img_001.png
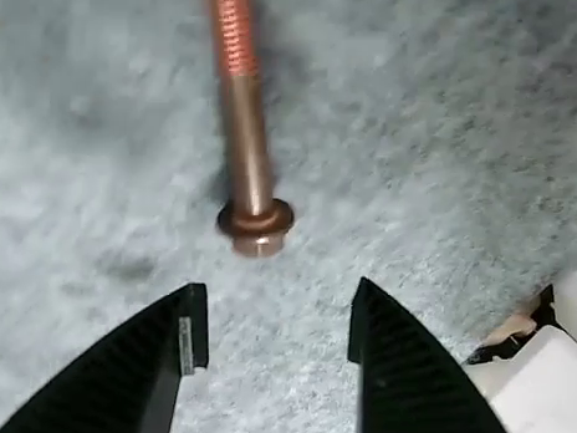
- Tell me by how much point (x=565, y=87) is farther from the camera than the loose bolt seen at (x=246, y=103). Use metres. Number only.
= 0.042
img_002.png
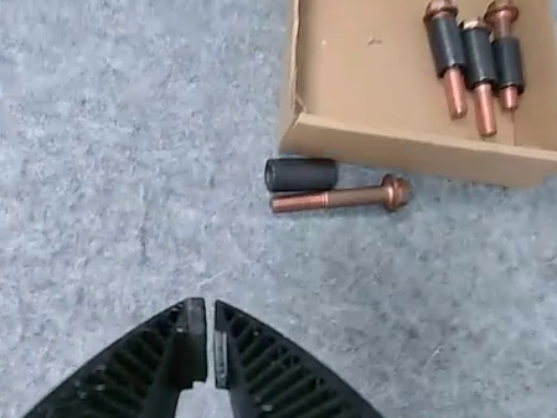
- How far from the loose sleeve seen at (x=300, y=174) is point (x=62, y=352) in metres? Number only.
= 0.149
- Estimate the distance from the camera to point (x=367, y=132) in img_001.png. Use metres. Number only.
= 0.166
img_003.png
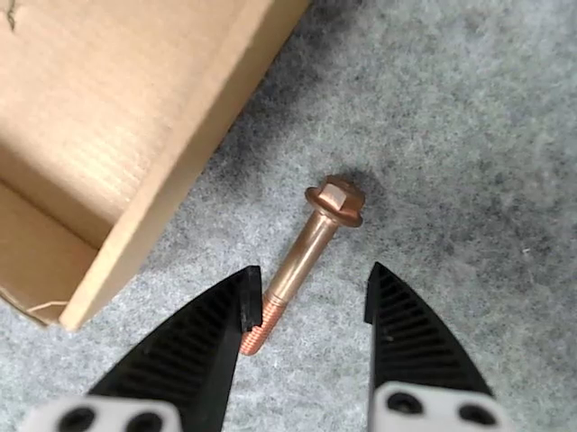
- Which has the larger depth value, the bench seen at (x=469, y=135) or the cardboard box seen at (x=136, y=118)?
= cardboard box
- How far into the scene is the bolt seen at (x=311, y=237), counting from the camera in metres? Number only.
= 0.147
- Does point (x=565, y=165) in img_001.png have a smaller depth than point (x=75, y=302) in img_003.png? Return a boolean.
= False
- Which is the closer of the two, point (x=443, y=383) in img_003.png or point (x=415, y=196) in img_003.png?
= point (x=443, y=383) in img_003.png
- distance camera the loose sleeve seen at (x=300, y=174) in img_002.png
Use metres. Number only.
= 0.299
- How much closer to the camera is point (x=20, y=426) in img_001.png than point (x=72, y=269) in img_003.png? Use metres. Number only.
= 0.067
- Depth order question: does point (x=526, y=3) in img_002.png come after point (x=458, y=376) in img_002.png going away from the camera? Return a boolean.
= True
